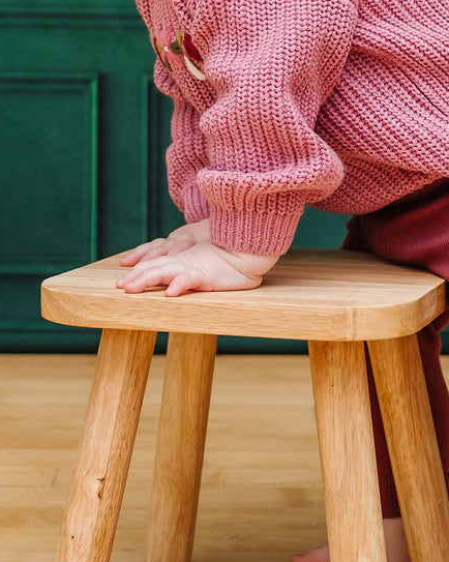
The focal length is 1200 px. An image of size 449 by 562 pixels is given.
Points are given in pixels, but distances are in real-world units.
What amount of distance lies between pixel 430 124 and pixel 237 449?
2.40 feet

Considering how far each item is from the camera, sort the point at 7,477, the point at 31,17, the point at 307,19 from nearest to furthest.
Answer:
the point at 307,19 < the point at 7,477 < the point at 31,17

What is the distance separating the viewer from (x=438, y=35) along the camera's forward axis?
0.96 meters

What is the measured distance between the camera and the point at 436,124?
3.13ft

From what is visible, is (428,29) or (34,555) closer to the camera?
(428,29)

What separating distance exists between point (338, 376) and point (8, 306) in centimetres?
140

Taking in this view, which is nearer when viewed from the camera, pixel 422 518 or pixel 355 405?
pixel 355 405

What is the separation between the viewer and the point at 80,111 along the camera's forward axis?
219cm

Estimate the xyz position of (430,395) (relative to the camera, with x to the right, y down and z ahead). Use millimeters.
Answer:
(200, 111, 1182)

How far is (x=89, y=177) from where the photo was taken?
2.20 metres

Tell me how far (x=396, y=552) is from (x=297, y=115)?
493mm

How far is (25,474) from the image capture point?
58.0 inches

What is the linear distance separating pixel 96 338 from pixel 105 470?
1.26 m

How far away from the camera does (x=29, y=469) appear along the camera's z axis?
149 cm

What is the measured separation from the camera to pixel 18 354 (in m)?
2.20

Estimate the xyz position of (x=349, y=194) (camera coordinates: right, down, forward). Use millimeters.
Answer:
(106, -74, 1023)

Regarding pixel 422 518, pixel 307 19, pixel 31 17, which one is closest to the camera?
pixel 307 19

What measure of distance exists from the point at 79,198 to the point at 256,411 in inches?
24.8

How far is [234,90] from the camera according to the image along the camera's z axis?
87 cm

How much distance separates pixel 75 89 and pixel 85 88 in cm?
2

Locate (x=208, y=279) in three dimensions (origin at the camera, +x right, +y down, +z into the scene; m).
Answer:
(-0.01, 0.00, 0.89)

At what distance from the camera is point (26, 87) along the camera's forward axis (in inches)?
85.9
